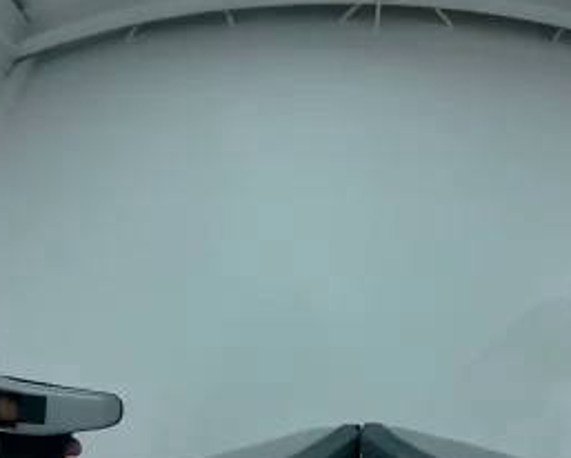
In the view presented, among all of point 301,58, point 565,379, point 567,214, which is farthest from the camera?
point 301,58

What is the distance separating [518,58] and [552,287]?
1.23 meters

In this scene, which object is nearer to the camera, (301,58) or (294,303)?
(294,303)

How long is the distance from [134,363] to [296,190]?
867 millimetres

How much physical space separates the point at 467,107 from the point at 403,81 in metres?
0.32

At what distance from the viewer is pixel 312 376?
1.02 metres

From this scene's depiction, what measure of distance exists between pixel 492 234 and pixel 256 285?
884 millimetres

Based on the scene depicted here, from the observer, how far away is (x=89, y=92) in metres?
1.75

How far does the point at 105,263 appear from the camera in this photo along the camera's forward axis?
132.1 centimetres

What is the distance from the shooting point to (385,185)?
123.6 cm

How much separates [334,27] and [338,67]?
311mm

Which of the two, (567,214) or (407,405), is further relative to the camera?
(567,214)

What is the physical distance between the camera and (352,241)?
46.23 inches

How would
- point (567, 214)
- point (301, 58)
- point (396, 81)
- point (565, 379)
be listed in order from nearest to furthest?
point (565, 379) → point (567, 214) → point (396, 81) → point (301, 58)

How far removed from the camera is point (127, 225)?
1.36 m

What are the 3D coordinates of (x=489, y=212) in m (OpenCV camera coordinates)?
(0.765, -0.080, 1.123)

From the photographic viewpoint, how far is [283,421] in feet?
3.24

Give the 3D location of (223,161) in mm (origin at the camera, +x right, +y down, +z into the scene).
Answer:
(-255, -275, 1399)

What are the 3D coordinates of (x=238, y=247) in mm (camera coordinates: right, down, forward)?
(-170, 67, 1240)

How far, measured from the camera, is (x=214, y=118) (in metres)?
1.50

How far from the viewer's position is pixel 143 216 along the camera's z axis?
1.37 meters

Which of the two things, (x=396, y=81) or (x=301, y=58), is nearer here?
(x=396, y=81)

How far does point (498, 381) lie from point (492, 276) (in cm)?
37.3
